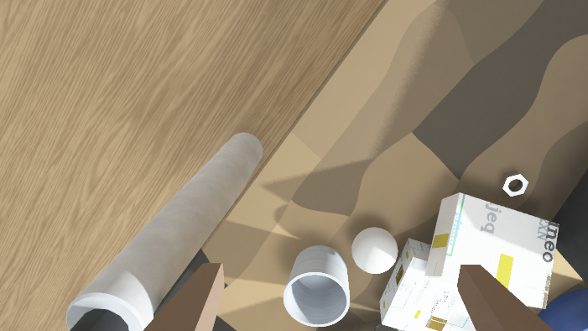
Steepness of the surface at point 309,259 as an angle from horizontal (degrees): 86
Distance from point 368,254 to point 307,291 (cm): 9
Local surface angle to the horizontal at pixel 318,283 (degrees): 0
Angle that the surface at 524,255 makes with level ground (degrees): 35
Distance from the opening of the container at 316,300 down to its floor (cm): 5
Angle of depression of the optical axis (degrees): 69
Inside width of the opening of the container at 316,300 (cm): 6
